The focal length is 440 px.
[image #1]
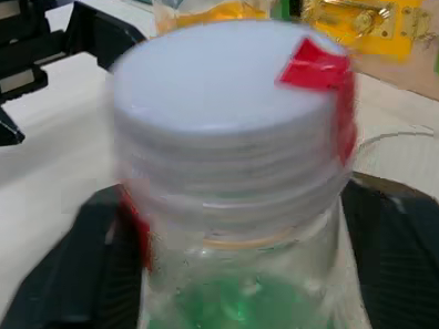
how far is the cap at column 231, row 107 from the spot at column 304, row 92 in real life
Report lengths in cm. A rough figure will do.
~1 centimeter

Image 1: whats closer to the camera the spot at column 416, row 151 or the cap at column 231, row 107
The cap at column 231, row 107

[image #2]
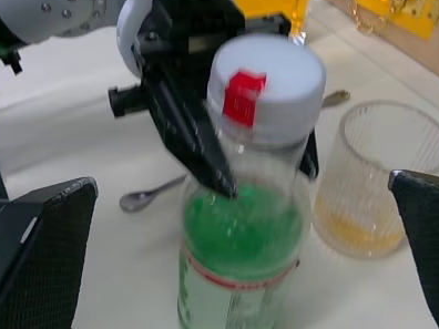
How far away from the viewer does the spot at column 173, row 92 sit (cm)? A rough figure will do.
~19 centimeters

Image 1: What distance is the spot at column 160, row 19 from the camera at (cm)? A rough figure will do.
~36 centimeters

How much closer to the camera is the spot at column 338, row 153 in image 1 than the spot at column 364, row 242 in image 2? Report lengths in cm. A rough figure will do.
23 centimeters

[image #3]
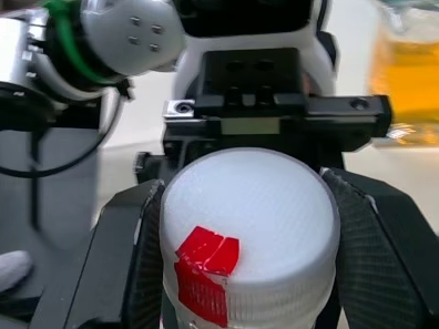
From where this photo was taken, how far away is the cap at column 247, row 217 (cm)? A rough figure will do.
~9 centimeters

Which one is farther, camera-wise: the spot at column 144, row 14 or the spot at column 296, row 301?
The spot at column 144, row 14

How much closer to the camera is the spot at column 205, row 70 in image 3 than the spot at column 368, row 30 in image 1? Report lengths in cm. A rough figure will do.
26 centimeters

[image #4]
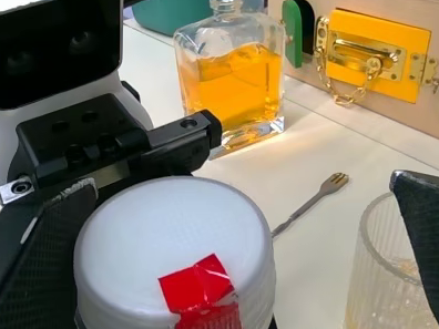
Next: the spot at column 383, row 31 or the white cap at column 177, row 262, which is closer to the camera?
The white cap at column 177, row 262

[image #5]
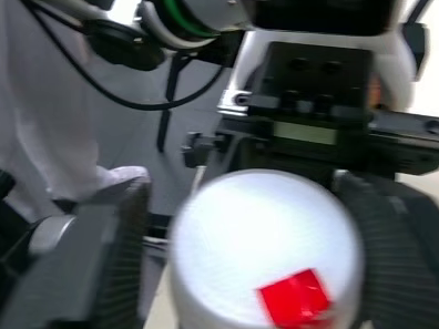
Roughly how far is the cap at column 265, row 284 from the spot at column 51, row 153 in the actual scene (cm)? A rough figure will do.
~100 centimeters

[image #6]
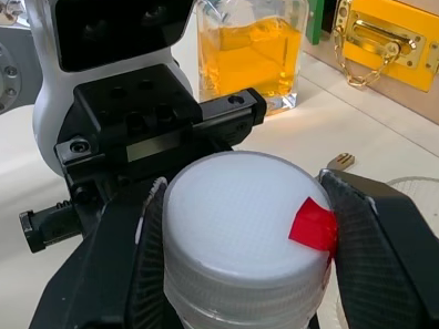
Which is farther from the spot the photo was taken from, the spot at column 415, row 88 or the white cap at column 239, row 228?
The spot at column 415, row 88

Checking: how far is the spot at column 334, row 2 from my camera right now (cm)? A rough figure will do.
~47 centimeters

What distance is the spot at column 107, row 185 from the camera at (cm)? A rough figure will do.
~14 centimeters

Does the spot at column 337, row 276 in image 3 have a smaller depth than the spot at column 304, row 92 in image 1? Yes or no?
No

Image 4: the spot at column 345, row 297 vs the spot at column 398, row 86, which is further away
The spot at column 398, row 86

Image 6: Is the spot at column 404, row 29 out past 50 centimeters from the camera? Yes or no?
No

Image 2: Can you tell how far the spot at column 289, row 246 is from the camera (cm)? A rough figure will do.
~19 centimeters

